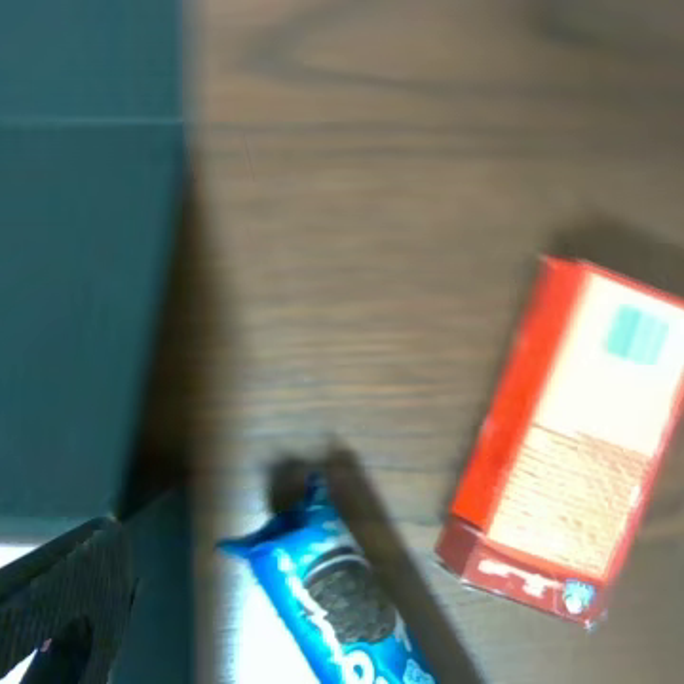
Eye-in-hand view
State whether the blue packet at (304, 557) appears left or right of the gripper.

Left

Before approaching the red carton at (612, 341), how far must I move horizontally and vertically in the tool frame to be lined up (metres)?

Right: 0.08 metres; down: 0.03 metres

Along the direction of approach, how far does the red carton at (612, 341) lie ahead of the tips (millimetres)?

157 millimetres

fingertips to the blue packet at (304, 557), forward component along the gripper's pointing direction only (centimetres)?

12 centimetres

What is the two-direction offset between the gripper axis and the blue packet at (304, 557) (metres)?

Left: 0.05 metres; down: 0.12 metres

